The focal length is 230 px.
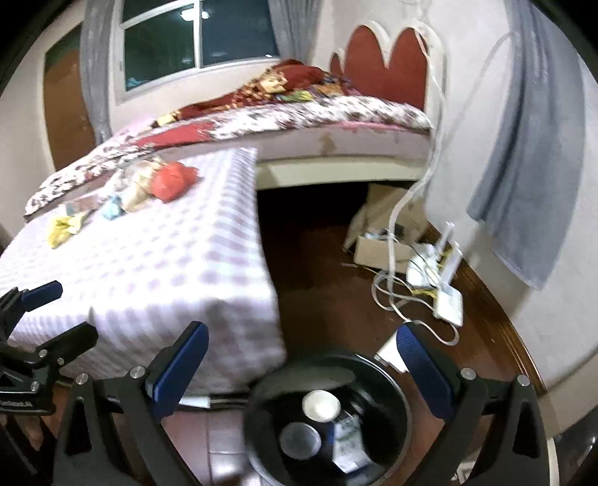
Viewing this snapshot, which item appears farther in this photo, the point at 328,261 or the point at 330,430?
the point at 328,261

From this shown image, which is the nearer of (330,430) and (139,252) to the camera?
(139,252)

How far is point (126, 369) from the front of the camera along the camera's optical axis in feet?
0.73

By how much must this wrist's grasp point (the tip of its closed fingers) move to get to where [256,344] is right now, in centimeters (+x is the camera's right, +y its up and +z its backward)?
(-4.9, -5.5, -9.9)

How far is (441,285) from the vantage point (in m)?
0.66

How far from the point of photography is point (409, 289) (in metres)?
0.71

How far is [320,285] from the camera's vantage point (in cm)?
76.2

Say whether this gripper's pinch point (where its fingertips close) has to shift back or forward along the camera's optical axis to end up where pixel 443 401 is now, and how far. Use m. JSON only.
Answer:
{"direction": "back", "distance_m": 0.072}

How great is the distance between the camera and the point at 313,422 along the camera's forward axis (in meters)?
0.39

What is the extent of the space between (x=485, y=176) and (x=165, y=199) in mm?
684

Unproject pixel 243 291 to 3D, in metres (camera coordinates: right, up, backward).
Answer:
(-0.048, -0.028, -0.183)

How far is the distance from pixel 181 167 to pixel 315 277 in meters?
0.57

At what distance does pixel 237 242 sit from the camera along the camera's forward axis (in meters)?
0.25

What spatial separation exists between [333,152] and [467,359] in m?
0.78

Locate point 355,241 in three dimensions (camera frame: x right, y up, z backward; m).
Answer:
(0.214, 0.066, -0.894)

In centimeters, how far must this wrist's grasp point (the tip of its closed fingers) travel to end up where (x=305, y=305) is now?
58.3

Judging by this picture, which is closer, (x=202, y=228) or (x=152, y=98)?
(x=202, y=228)

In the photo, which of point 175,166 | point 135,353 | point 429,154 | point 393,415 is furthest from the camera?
point 429,154

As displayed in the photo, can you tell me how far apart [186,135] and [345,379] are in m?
0.77

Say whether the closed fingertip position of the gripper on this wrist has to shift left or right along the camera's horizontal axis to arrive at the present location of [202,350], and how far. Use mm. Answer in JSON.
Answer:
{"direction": "left", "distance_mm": 48}

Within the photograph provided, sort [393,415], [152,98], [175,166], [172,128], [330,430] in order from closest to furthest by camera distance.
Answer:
1. [393,415]
2. [175,166]
3. [330,430]
4. [172,128]
5. [152,98]

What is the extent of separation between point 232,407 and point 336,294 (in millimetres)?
463

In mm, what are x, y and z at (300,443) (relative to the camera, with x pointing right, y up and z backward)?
(-3, -376, -353)

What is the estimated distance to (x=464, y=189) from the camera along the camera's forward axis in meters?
0.65

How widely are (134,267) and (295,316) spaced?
524 mm

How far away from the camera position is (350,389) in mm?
390

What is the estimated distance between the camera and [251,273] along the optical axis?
0.21 meters
